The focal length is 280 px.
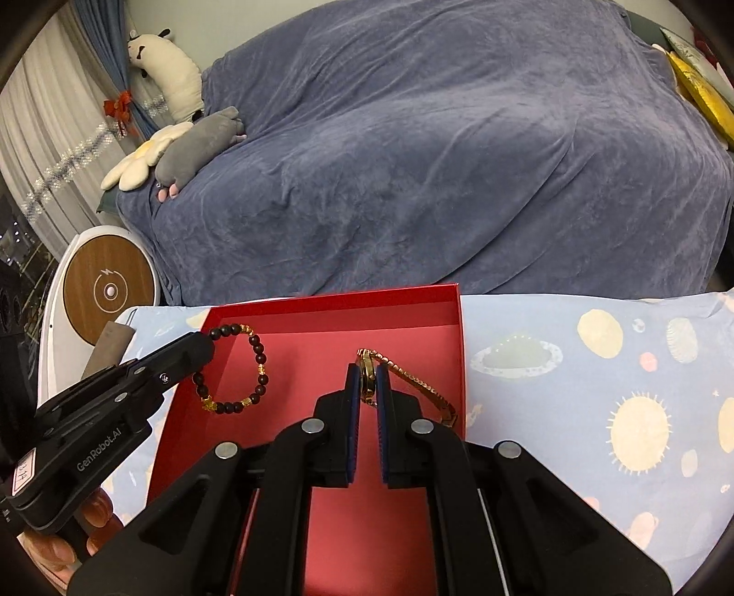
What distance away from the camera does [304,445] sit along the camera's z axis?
69 mm

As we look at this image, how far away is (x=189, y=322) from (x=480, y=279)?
1.984 ft

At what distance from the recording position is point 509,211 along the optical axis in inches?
20.96

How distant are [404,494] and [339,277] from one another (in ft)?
2.196

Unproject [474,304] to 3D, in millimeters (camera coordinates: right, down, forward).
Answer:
(92, 6, 230)

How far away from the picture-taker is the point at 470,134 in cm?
48.4

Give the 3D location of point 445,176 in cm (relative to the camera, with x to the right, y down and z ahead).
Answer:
(16.3, -25.3, 53.9)

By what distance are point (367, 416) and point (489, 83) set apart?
0.897 metres

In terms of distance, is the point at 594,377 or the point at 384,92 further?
the point at 384,92

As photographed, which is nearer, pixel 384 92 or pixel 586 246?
pixel 586 246

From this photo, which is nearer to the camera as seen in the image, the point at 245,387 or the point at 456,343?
the point at 456,343

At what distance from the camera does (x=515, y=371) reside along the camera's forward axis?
0.603 feet

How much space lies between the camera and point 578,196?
1.508 feet

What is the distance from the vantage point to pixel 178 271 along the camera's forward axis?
989 millimetres

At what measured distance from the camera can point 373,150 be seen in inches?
22.06

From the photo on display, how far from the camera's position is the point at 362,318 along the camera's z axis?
0.233m

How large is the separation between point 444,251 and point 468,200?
0.135 m

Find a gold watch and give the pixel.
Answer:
(408, 376)
